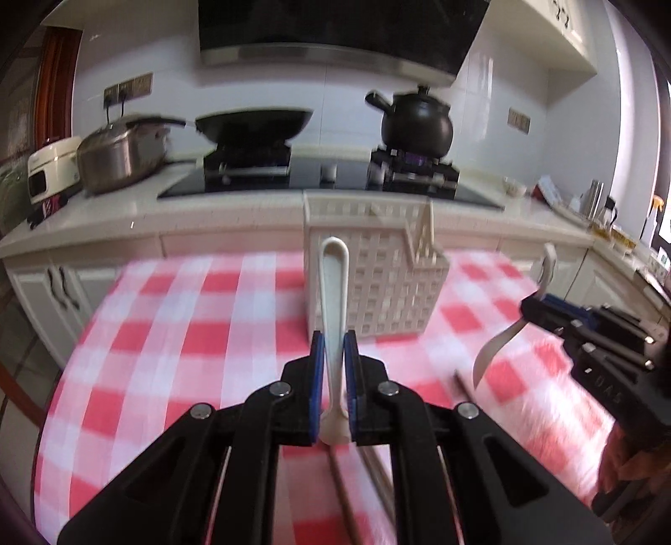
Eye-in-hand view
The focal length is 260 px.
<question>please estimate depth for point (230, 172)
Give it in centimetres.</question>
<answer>53.7 cm.</answer>
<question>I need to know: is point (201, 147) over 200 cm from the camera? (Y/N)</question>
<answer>N.</answer>
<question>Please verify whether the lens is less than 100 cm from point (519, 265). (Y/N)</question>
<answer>Y.</answer>
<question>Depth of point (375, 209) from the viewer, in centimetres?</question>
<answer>28.0 cm.</answer>
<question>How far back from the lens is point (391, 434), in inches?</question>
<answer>2.6 in.</answer>
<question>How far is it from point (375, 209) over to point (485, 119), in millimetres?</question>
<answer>1092 mm.</answer>
